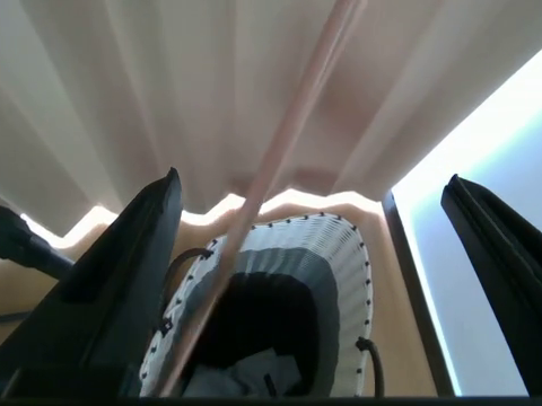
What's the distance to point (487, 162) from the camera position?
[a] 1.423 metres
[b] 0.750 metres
[b]
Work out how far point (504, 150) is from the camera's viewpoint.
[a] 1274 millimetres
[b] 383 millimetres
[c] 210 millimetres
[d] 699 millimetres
[d]
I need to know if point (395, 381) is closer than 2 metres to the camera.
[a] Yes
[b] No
[a]
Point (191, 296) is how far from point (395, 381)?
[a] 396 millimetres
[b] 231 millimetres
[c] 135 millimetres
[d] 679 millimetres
[d]
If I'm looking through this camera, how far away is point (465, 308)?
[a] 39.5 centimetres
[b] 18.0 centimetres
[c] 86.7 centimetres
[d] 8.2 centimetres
[c]
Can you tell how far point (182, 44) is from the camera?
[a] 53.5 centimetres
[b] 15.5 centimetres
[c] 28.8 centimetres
[a]
